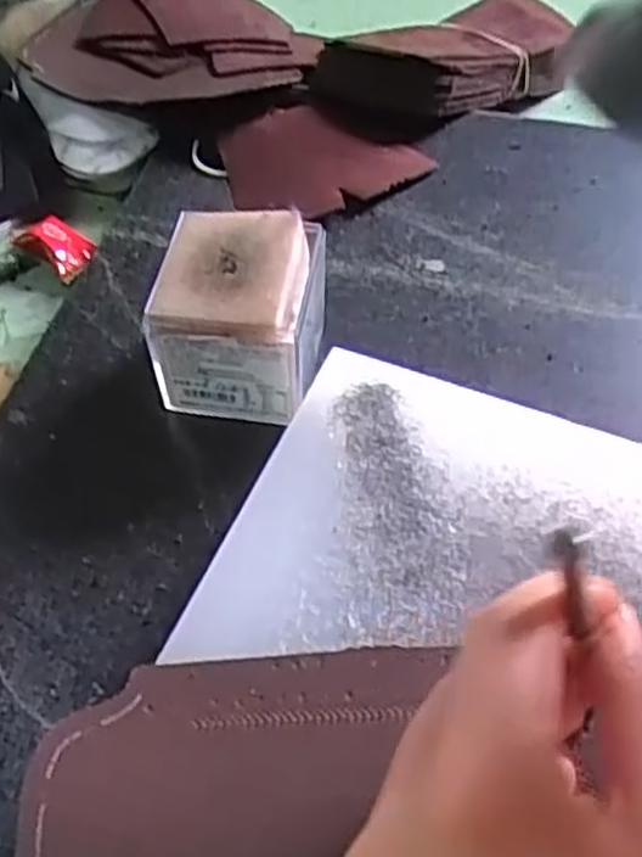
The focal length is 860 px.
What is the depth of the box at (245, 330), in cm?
31.9
